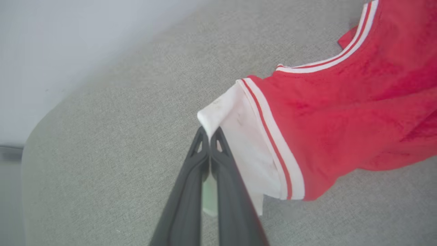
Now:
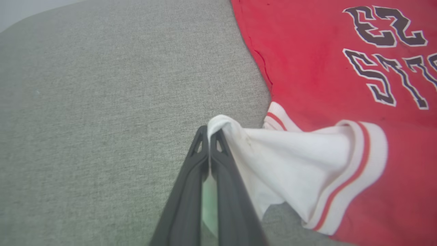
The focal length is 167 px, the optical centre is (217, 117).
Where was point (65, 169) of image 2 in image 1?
out of view
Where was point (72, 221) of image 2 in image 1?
out of view
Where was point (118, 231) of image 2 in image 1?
out of view
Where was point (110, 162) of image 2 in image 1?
out of view
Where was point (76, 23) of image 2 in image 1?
[95, 140]
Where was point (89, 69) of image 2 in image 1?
[144, 196]
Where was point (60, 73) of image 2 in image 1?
[123, 207]
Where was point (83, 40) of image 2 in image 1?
[117, 164]
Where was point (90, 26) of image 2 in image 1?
[112, 143]
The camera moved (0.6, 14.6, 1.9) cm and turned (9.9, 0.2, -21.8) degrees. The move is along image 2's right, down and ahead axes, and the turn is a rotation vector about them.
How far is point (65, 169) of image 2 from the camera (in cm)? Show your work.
In image 1: out of view, so can't triangulate
Depth by eye ≈ 12.3 cm
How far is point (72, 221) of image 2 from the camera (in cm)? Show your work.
In image 1: out of view, so can't triangulate
Depth by eye ≈ 10.8 cm
